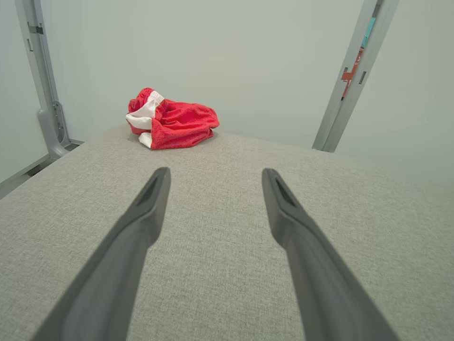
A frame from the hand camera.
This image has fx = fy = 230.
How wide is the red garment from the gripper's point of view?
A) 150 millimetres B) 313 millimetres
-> A)
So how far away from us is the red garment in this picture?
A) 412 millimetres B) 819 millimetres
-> A)
